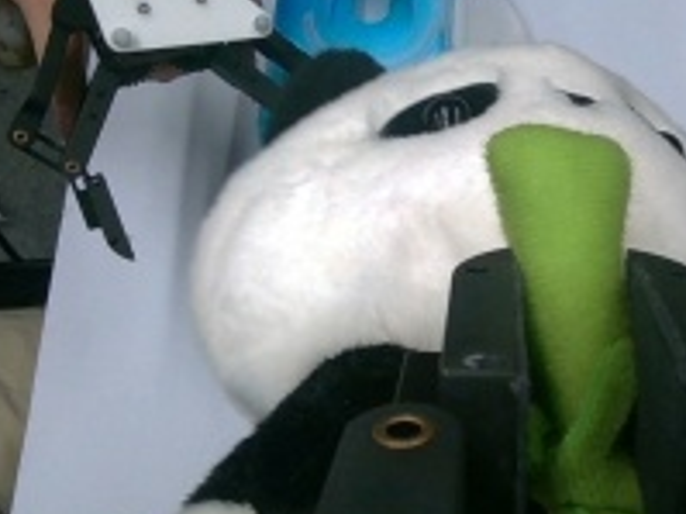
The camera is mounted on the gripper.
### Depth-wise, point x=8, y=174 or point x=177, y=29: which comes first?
Point x=177, y=29

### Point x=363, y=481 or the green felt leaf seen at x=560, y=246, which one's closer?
Point x=363, y=481

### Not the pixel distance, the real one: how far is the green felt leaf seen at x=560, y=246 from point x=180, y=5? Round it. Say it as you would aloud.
Twenty-five centimetres

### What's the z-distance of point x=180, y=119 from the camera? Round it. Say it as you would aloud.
Fifty-one centimetres

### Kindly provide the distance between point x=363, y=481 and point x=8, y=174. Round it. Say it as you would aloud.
One hundred thirty-seven centimetres

